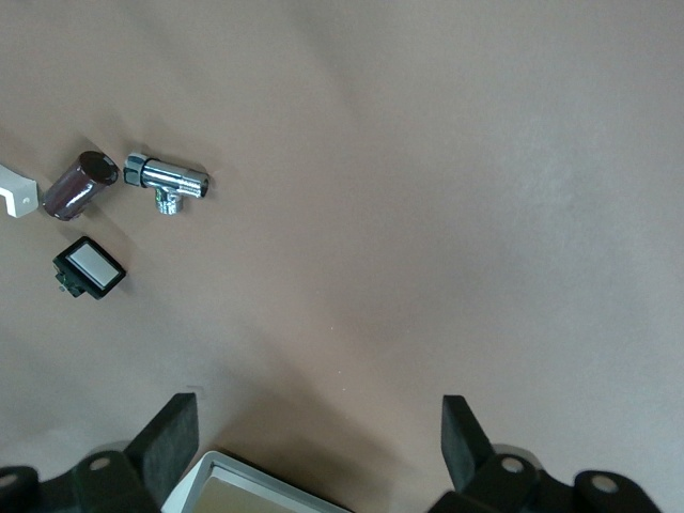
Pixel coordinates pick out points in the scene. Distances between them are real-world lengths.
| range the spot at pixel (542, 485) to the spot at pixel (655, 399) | 36.4 centimeters |
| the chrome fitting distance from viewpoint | 30.4 centimeters |
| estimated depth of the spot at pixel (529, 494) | 9.4 centimeters |
